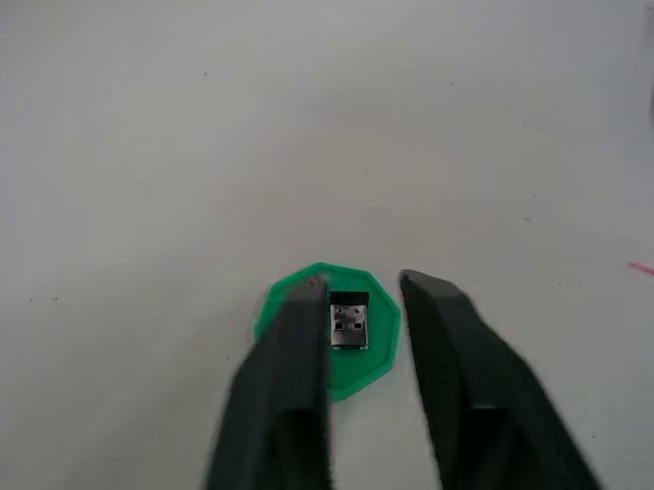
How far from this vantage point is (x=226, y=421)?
6.3 centimetres

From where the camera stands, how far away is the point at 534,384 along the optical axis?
6.4cm

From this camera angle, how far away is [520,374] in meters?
0.064

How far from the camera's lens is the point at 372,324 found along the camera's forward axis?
135 mm

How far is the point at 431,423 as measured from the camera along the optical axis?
0.077 meters

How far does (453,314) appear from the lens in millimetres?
73

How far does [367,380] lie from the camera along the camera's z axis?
0.388 ft

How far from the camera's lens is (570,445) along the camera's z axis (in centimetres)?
6.0
